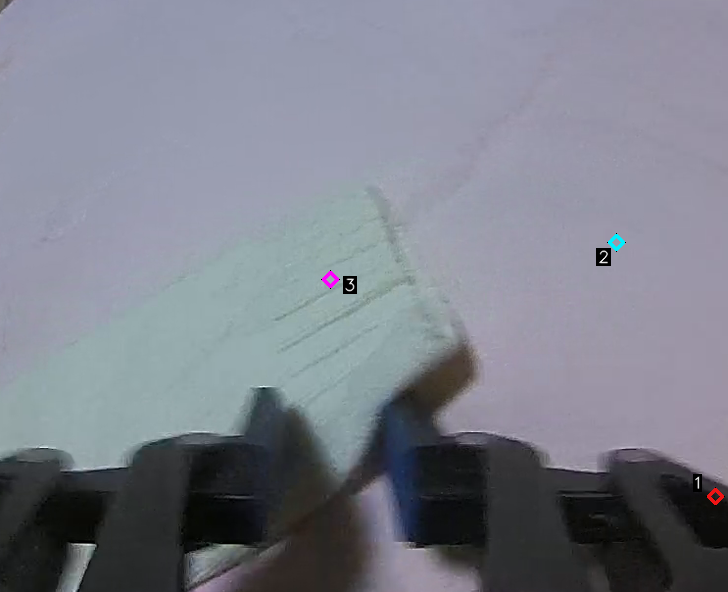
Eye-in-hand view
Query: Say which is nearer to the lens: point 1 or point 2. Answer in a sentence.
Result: Of point 1 and point 2, the shallower in depth is point 1.
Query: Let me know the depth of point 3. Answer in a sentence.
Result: Measured from the camera, point 3 is 18.3 centimetres away.
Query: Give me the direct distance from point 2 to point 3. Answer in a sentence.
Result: The Euclidean distance from point 2 to point 3 measures 7.1 centimetres.
